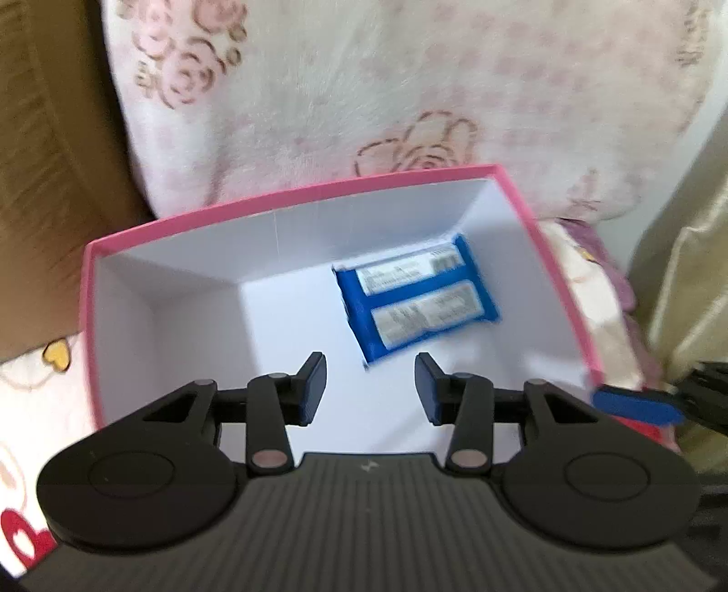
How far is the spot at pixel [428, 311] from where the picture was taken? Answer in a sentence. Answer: The spot at pixel [428, 311] lies at roughly 0.269 m from the camera.
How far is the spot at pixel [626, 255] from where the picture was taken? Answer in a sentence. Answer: The spot at pixel [626, 255] lies at roughly 0.666 m from the camera.
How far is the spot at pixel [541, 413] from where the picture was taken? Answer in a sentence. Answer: The spot at pixel [541, 413] lies at roughly 0.074 m from the camera.
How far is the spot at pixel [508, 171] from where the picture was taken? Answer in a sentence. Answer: The spot at pixel [508, 171] lies at roughly 0.257 m from the camera.
